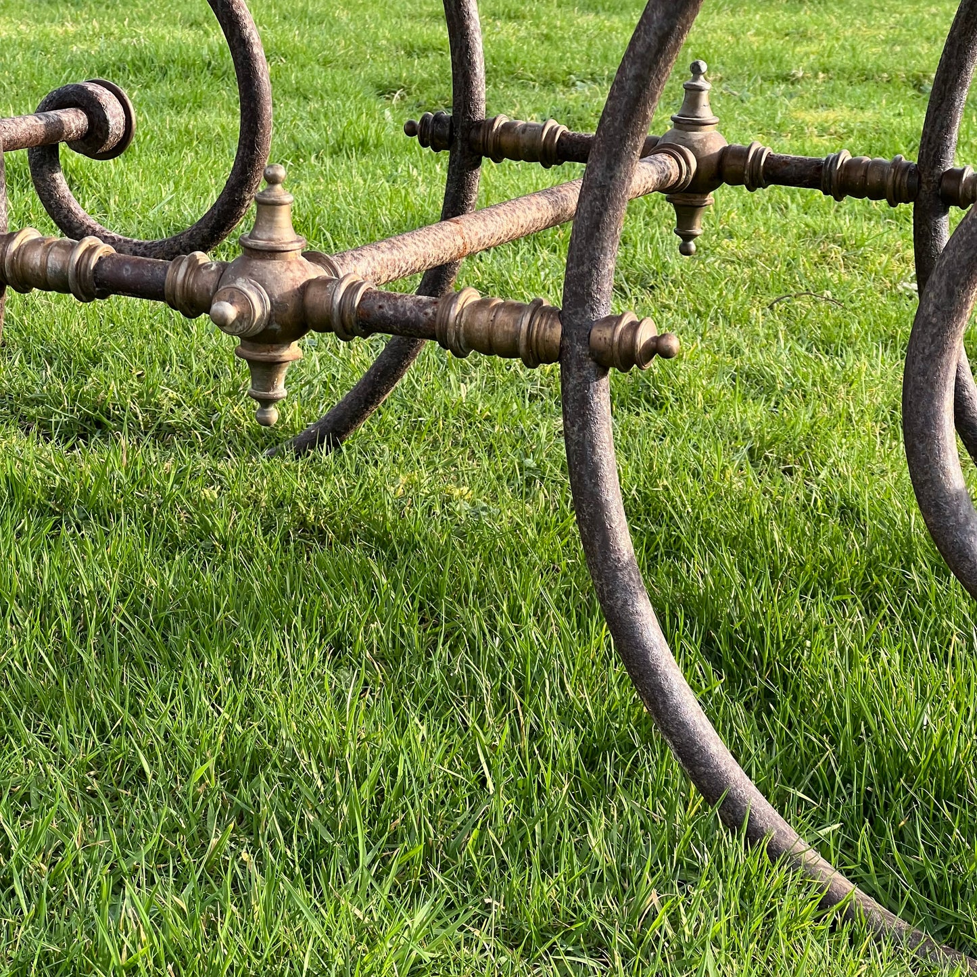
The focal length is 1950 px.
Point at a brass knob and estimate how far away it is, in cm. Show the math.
Pixel: (241, 309)
Opposite edges: (210, 316), (270, 302)
Size in pixels = √((270 - 210)² + (316 - 302)²) = 62 px
Real size ≈ 4.1 cm
Distance from the camera = focal length × real size / size in pixels = 1950 × 4.1 / 62 = 129.0 cm
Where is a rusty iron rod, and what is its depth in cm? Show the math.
Pixel: (487, 226)
Opposite edges: (341, 270), (678, 168)
Size in pixels = √((678 - 341)² + (270 - 168)²) = 352 px
Real size ≈ 26.5 cm
Distance from the camera = focal length × real size / size in pixels = 1950 × 26.5 / 352 = 146.8 cm
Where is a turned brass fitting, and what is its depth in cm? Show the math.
Pixel: (256, 294)
Opposite edges: (258, 421), (268, 167)
Size in pixels = √((268 - 258)² + (421 - 167)²) = 254 px
Real size ≈ 16.9 cm
Distance from the camera = focal length × real size / size in pixels = 1950 × 16.9 / 254 = 129.7 cm
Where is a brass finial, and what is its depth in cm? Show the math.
Pixel: (704, 151)
Opposite edges: (692, 254), (700, 61)
Size in pixels = √((700 - 692)² + (254 - 61)²) = 193 px
Real size ≈ 16.5 cm
Distance from the camera = focal length × real size / size in pixels = 1950 × 16.5 / 193 = 166.7 cm
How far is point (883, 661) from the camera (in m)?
1.469
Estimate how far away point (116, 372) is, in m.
2.044
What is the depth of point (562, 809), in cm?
133.7
